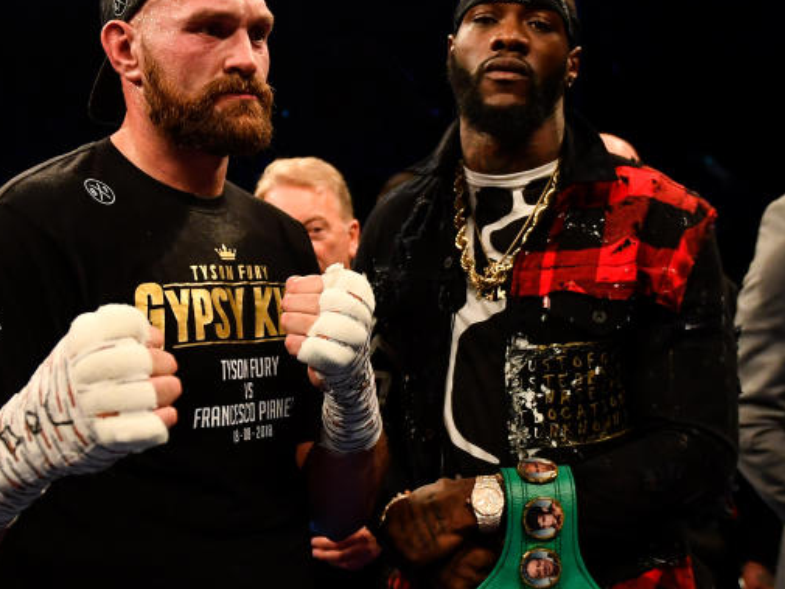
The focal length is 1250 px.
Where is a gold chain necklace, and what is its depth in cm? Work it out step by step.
Pixel: (502, 264)
Endpoints: (471, 288), (555, 167)
Apparent size = sqrt((555 - 471)**2 + (288 - 167)**2) = 147 px
Real size ~ 19.0 cm
Depth = focal length * real size / apparent size = 1250 * 19.0 / 147 = 161.6 cm
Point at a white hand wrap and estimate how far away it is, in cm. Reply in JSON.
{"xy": [61, 420], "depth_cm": 107.8}
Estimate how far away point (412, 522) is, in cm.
152.5
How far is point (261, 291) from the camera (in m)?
1.41
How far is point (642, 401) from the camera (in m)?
1.58
